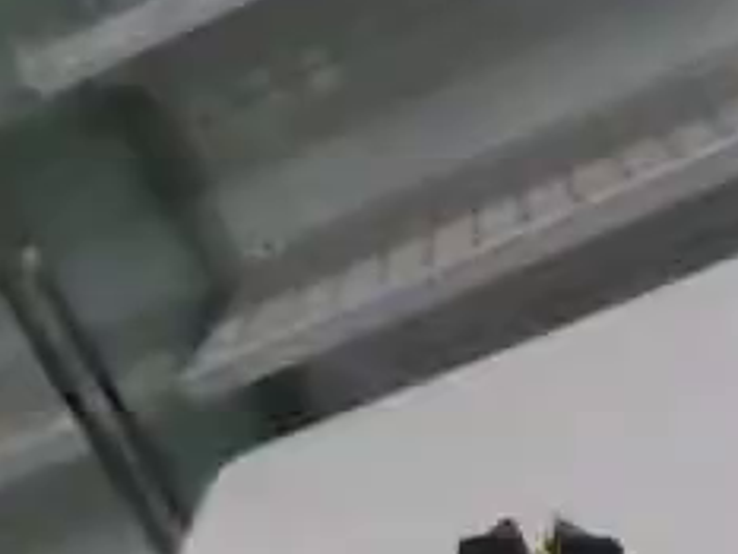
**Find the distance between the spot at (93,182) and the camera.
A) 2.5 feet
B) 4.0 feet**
B

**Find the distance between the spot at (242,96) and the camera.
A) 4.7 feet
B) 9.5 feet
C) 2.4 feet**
A

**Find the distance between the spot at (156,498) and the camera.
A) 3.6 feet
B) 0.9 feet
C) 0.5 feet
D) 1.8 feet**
A

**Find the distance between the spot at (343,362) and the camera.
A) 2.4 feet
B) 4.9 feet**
B

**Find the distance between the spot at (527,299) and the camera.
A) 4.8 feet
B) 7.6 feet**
A

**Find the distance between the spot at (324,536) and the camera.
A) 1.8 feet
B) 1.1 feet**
A

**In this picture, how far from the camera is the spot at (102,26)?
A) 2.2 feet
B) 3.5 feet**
B

